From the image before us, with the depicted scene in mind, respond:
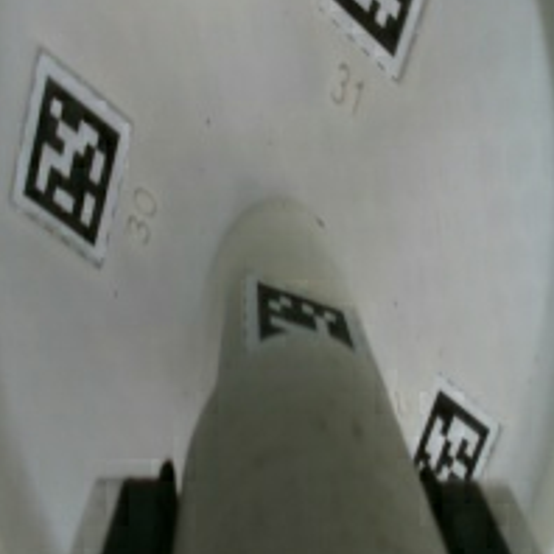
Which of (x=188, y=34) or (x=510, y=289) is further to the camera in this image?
(x=510, y=289)

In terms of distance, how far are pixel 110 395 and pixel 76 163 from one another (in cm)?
4.4

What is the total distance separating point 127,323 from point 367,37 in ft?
0.300

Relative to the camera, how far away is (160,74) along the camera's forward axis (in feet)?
0.427

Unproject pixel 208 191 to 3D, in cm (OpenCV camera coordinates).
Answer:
(-2.2, -1.5, 13.8)

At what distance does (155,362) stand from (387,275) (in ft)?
0.261

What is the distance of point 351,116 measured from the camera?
0.139m

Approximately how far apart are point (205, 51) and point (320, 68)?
0.035 meters

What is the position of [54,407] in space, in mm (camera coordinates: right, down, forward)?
(-74, 24, 146)

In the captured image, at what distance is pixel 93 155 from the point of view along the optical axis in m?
0.132

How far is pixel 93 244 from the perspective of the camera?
0.451 ft

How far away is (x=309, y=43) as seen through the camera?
0.133 meters

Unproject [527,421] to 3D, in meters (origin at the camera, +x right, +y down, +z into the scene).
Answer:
(0.092, 0.030, 0.165)

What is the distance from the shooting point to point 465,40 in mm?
138

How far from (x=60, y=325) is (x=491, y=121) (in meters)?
0.143

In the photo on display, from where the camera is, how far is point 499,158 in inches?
5.74

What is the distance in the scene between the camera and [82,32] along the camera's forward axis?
0.412ft

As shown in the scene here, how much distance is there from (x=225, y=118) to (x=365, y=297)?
57 mm

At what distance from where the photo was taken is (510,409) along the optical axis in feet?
0.535
